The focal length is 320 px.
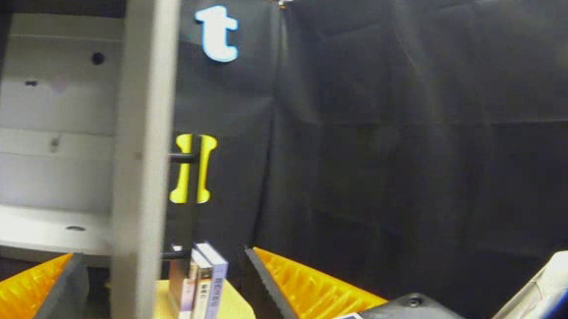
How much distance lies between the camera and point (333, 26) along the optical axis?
109.3cm

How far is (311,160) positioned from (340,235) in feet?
1.072

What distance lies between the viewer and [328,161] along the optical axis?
109.9cm

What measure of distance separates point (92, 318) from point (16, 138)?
534mm

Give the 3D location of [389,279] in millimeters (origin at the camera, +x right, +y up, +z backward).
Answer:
(345, -399, -850)

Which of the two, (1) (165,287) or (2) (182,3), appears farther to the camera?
(2) (182,3)

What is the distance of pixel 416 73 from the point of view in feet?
2.779

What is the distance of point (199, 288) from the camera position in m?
0.692

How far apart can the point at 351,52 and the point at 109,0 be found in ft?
2.616

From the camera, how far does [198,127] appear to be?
1.116 m

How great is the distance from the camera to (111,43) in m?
0.705

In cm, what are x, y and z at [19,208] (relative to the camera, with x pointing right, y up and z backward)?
(-61.2, -16.9, -55.6)

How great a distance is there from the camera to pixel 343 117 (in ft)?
3.487

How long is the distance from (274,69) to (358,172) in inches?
24.35

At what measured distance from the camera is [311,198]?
3.761 ft

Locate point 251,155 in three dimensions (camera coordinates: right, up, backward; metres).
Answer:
(-0.130, 0.018, -1.251)

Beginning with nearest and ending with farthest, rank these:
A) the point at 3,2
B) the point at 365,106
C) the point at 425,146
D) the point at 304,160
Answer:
the point at 3,2, the point at 425,146, the point at 365,106, the point at 304,160

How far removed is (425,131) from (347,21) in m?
0.530

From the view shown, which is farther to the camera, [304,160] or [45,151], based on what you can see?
[304,160]

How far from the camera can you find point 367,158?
38.53 inches

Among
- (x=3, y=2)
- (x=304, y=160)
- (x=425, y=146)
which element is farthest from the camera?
(x=304, y=160)

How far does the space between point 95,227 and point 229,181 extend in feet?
2.171

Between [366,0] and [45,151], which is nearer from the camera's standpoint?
[45,151]
